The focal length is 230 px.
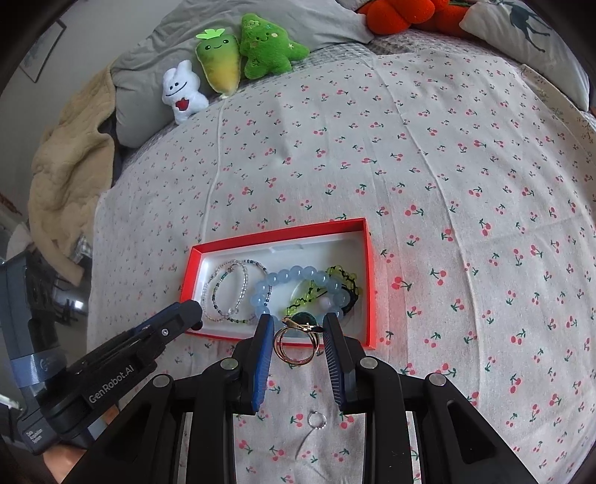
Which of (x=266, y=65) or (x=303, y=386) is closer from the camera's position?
(x=303, y=386)

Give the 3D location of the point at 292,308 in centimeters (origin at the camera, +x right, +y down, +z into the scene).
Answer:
(-0.5, 3.7, 17.9)

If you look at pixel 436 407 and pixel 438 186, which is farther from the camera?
pixel 438 186

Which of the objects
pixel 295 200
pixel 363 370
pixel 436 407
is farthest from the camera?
pixel 295 200

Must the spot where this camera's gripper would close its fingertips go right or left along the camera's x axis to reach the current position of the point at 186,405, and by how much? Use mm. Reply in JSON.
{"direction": "left", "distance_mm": 42}

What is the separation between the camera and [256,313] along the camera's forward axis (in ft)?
0.594

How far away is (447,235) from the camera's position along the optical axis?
0.183m

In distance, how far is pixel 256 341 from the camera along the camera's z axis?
9.6cm

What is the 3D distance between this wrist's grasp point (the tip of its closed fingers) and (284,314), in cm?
5.0

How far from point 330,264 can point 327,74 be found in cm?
34.6

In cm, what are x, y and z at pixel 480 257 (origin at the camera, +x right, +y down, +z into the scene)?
(16.6, -0.4, 16.2)

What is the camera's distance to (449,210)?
0.617 ft

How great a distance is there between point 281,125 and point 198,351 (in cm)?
32.9

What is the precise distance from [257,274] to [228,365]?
13.0 centimetres

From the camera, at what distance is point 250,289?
0.202m

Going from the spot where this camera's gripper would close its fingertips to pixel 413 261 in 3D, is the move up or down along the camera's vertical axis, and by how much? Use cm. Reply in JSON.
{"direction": "up", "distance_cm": 3.7}

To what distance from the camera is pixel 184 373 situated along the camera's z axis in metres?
0.231

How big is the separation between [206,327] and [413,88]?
1.401 feet

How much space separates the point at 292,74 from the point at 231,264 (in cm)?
38.5

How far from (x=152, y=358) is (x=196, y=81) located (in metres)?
0.658

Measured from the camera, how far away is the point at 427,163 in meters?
0.216

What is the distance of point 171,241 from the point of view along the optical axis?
322 millimetres

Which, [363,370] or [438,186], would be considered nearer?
[363,370]

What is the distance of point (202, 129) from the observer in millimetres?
367

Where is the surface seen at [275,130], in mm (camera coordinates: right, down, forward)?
(-35, -198, 306)

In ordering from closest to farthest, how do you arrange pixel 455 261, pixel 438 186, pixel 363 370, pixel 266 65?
pixel 363 370, pixel 455 261, pixel 438 186, pixel 266 65

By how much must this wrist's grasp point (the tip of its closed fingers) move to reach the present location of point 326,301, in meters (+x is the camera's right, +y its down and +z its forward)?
(0.019, -0.008, 0.037)
